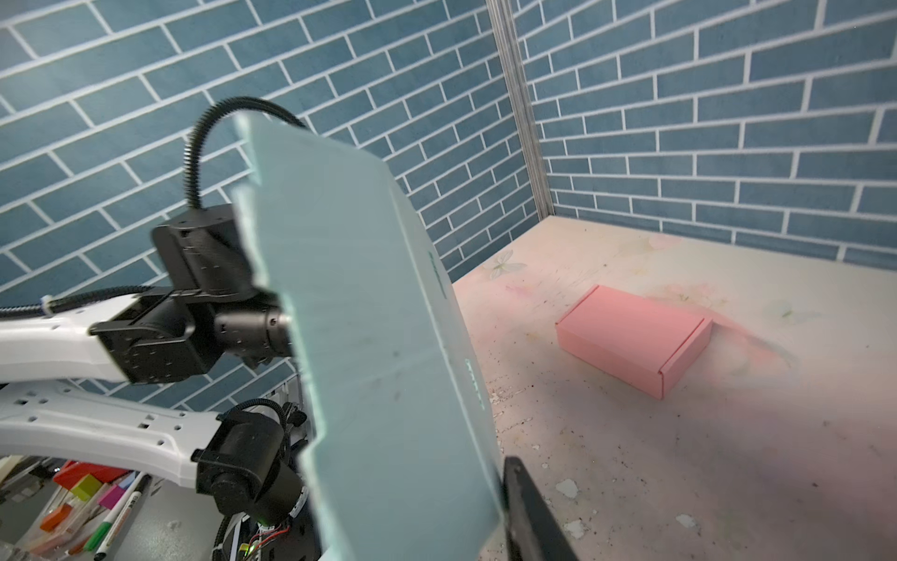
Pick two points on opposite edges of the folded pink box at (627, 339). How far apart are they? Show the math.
Physical size ~ 11.3 cm
Edges: (610, 374), (649, 299)
Apparent size = sqrt((649 - 610)**2 + (374 - 299)**2) = 85 px
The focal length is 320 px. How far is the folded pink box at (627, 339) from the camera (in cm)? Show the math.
Distance = focal length * physical size / apparent size = 320 * 11.3 / 85 = 42.5 cm
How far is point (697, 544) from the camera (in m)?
0.266
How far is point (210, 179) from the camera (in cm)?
54.1
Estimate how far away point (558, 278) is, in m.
0.623
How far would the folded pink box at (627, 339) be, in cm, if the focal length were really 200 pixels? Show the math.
Distance = focal length * physical size / apparent size = 200 * 11.3 / 85 = 26.6 cm
